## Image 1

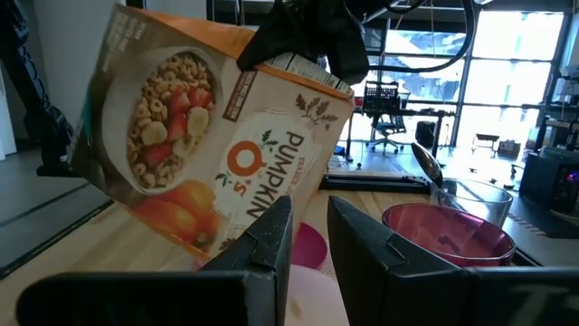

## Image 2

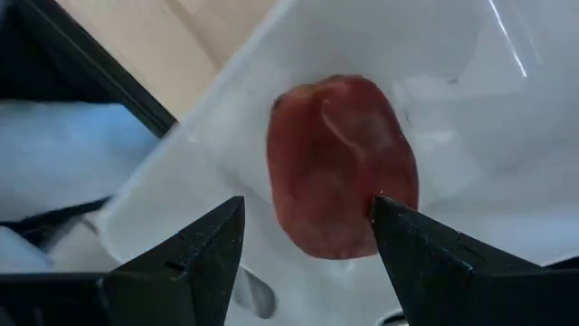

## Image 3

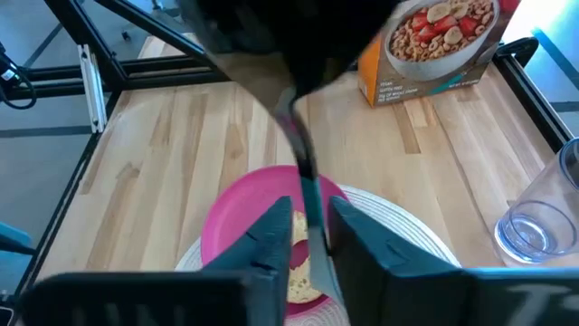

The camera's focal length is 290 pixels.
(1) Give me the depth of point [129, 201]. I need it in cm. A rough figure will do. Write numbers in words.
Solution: Forty-four centimetres
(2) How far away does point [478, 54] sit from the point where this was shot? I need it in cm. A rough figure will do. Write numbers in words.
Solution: Forty-six centimetres
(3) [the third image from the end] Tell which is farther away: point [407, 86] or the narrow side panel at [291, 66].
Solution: Point [407, 86]
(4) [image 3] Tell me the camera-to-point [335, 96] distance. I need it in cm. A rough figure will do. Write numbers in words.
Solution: Fifty-three centimetres
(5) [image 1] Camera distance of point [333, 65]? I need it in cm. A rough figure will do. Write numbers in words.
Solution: Thirty-three centimetres
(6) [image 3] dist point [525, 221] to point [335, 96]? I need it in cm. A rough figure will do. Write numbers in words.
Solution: Thirty-three centimetres
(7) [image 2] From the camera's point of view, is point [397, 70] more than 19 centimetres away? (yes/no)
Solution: No
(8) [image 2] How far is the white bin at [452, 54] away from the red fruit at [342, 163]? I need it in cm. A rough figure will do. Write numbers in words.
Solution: Seven centimetres
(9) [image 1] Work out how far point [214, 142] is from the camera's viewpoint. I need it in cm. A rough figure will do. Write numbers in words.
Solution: Twenty-nine centimetres
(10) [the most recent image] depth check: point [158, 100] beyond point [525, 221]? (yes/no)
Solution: Yes
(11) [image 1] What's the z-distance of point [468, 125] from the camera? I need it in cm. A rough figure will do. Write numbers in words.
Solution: Four hundred forty-four centimetres
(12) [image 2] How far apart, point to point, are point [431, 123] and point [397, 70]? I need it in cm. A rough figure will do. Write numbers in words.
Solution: Three centimetres
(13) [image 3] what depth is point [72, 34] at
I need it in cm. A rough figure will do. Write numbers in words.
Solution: Forty-nine centimetres
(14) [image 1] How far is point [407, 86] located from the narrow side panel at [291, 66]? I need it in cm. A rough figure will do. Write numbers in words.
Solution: Four hundred seventy-two centimetres
